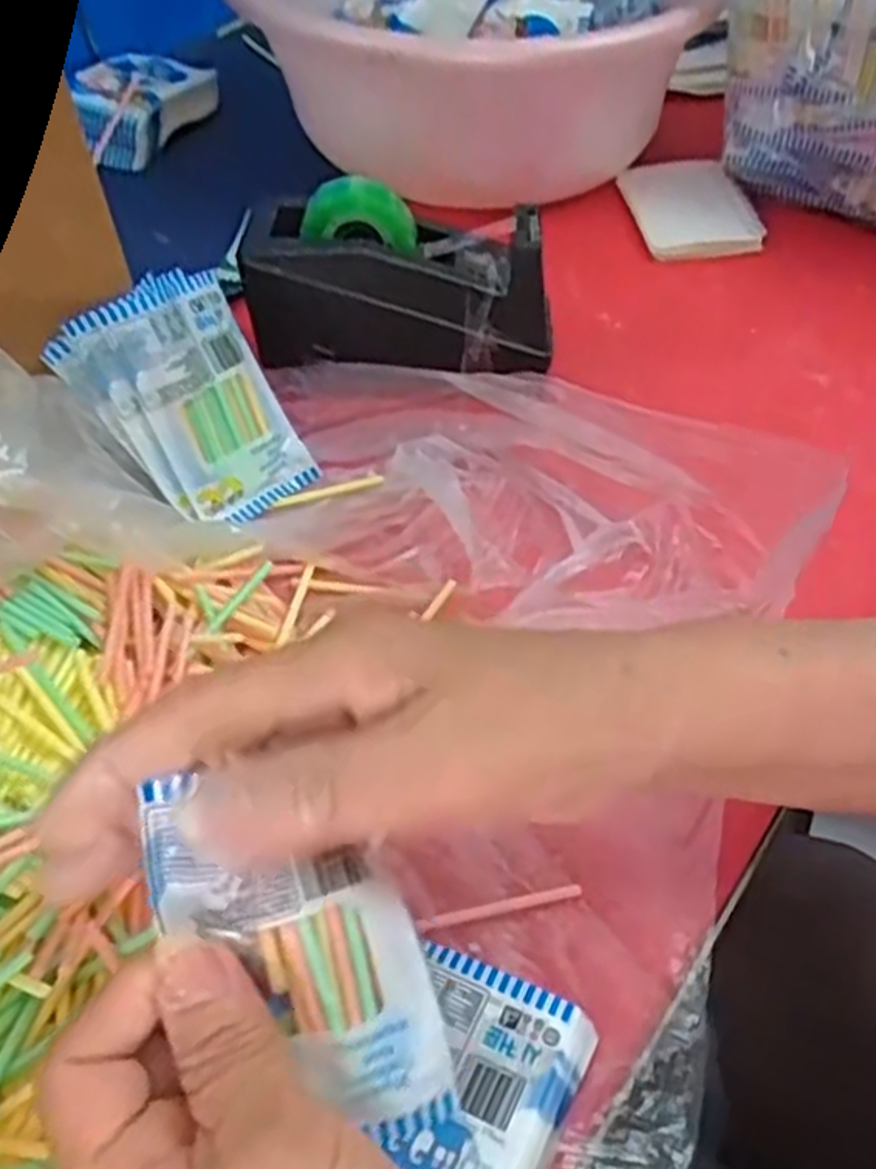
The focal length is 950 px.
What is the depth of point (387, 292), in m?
0.448
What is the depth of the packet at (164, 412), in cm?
41.5
